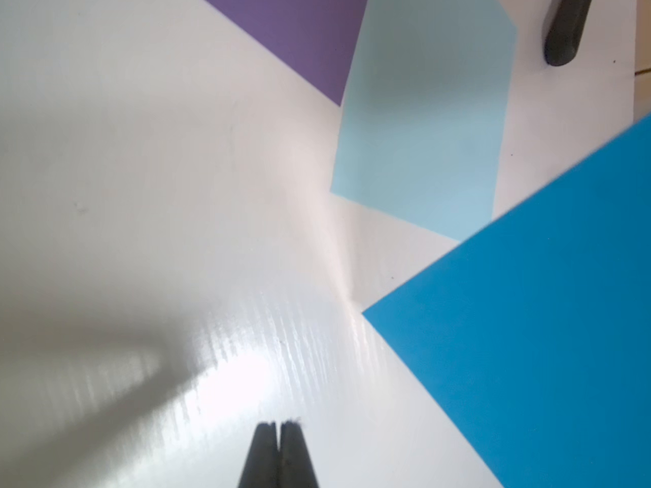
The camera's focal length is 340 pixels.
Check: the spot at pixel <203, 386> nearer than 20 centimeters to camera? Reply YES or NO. YES
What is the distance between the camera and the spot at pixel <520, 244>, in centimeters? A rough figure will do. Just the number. 10
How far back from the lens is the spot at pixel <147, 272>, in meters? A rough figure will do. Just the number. 0.10
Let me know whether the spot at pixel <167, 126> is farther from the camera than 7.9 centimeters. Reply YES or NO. YES
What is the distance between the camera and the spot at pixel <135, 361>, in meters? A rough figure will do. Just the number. 0.10
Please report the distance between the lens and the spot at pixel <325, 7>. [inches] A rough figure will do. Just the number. 5
